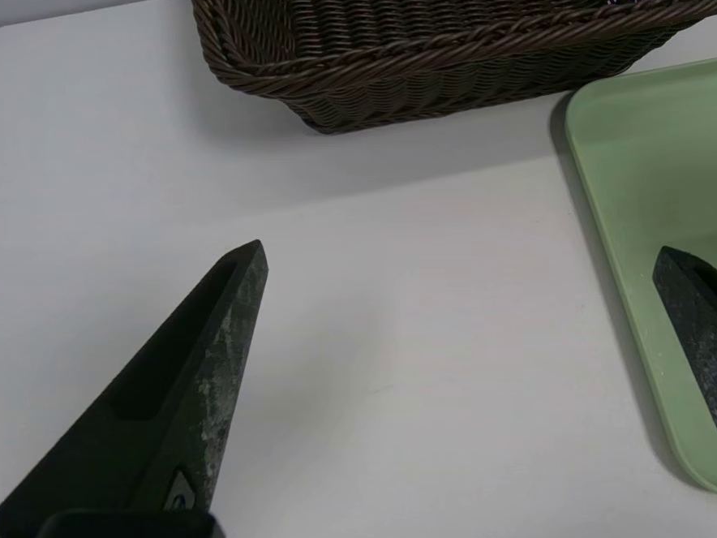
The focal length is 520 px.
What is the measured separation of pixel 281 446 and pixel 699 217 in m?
0.290

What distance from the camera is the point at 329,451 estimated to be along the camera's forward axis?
0.296m

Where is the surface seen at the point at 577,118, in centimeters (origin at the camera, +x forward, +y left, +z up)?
(34.3, -15.0, 10.3)

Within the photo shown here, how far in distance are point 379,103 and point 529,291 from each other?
14.9cm

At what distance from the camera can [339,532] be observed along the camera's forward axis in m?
0.280

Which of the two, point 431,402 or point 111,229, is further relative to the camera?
point 111,229

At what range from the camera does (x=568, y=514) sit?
0.263m

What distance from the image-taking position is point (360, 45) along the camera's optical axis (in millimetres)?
385

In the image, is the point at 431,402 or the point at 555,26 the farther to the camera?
the point at 431,402

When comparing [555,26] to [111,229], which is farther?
[111,229]

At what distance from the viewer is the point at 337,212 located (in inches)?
13.78

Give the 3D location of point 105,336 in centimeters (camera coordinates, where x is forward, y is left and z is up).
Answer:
(34.4, 15.7, -4.2)

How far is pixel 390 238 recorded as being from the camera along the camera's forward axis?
0.337m

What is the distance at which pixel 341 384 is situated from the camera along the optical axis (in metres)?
0.308

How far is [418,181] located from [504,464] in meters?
0.184

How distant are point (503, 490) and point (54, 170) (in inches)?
14.58

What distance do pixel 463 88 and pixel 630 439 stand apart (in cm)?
23.1

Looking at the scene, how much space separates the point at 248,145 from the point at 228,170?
0.075ft

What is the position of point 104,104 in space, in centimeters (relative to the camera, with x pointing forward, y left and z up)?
(41.4, 18.8, 12.3)

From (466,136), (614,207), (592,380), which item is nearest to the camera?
(592,380)

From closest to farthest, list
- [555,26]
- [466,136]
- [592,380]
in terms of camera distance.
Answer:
[555,26], [592,380], [466,136]

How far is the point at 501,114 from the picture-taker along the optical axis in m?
0.357

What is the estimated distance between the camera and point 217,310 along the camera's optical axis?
0.329 feet
